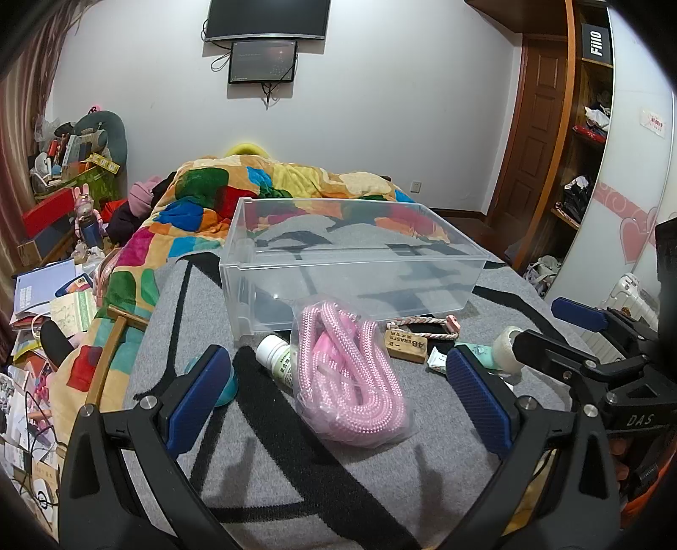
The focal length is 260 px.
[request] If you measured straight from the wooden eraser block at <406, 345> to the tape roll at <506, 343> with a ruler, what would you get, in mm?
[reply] 91mm
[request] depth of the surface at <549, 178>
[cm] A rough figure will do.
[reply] 99cm
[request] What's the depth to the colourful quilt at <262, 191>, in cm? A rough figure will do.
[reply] 76cm
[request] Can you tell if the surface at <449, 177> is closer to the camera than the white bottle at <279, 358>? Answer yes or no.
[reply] No
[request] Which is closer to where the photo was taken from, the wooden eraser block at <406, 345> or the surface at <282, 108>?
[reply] The wooden eraser block at <406, 345>
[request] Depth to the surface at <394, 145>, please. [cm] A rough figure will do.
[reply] 176cm
